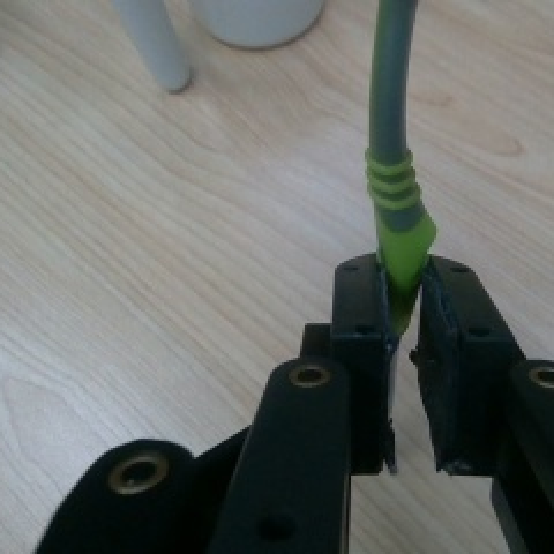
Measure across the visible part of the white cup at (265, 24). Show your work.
Real size ≈ 5.4 cm
Endpoints: (204, 24), (312, 24)
Size in the image = 312 - 204 = 108 px
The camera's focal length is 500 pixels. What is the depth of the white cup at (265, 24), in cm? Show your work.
Depth = focal length * real size / size in the image = 500 * 5.4 / 108 = 25.0 cm
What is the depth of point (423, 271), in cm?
10.5
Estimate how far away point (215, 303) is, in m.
0.210
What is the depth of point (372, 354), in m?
0.078
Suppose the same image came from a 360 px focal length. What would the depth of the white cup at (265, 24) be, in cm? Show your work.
Depth = focal length * real size / size in the image = 360 * 5.4 / 108 = 18.0 cm
